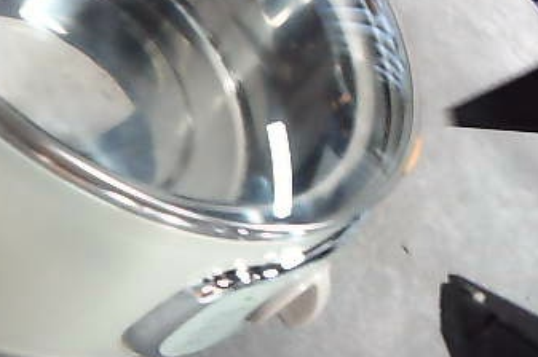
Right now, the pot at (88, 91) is 27.7 cm from the gripper tips.
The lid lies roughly 26.4 cm from the fingertips.
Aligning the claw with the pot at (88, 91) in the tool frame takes 6.0 cm left and 3.3 cm down.
